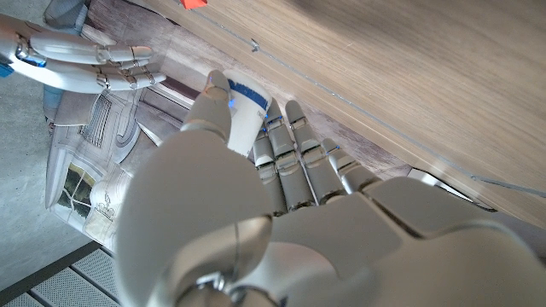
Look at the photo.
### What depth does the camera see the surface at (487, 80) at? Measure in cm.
roughly 12.8 cm

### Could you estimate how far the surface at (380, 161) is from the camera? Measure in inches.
roughly 23.8 in

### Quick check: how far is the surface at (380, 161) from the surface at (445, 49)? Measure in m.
roughly 0.540 m

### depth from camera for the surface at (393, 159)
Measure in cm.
roughly 60.1 cm

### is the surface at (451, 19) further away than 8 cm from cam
yes

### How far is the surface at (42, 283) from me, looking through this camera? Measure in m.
roughly 1.136 m

